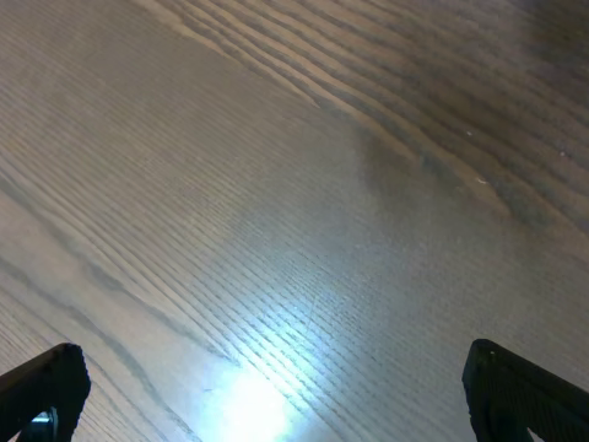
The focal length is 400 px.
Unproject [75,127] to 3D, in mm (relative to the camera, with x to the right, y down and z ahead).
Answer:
(-181, -77, 315)

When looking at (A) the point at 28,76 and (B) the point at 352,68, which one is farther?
(A) the point at 28,76

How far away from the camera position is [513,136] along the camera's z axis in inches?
9.70

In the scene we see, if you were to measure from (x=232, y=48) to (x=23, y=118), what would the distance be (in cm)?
19.7

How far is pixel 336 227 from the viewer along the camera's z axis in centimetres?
26.8

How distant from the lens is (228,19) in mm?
288

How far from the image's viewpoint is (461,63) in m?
0.253

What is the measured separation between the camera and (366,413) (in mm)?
262

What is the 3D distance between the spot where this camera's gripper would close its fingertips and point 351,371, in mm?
187

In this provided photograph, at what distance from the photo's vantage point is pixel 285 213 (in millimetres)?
276

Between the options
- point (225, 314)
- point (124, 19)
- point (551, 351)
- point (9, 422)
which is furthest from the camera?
point (124, 19)

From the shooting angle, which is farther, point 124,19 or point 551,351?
point 124,19

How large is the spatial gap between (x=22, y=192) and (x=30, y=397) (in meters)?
0.320

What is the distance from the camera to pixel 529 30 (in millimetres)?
246

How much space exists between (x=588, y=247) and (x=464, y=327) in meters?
0.082

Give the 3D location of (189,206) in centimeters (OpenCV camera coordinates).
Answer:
(-7.8, -1.0, 29.2)

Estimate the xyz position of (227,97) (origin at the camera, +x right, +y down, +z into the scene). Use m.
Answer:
(-0.049, -0.089, 0.287)

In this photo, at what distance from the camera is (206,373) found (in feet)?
0.940

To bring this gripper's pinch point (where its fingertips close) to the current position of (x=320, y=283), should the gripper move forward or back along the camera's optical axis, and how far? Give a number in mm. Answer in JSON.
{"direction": "forward", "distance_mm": 175}

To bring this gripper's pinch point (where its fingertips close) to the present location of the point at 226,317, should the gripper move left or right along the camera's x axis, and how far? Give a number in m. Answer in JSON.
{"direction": "left", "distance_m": 0.041}

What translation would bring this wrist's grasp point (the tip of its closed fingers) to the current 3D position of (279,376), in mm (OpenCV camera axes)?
(-3, 73, 180)

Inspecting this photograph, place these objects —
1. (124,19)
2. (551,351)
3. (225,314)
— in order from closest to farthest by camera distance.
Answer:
(551,351) → (225,314) → (124,19)

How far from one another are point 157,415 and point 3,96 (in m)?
0.303

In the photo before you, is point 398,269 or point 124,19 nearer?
point 398,269

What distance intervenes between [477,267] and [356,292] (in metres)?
0.075

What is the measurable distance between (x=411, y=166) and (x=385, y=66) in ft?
0.220

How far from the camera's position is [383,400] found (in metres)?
0.260
